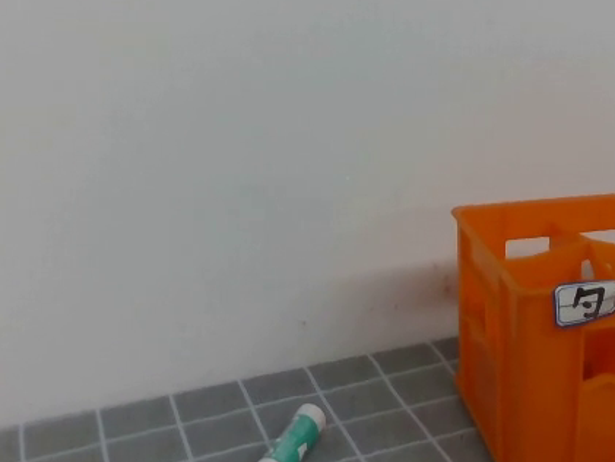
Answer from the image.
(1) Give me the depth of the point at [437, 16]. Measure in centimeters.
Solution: about 61.9 cm
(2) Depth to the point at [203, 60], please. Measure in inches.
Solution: about 23.2 in
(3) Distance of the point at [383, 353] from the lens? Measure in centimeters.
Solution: about 69.1 cm
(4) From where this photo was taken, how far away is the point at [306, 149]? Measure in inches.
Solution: about 24.7 in
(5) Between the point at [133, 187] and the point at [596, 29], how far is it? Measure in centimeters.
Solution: about 35.9 cm
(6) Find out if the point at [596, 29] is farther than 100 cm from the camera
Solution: no
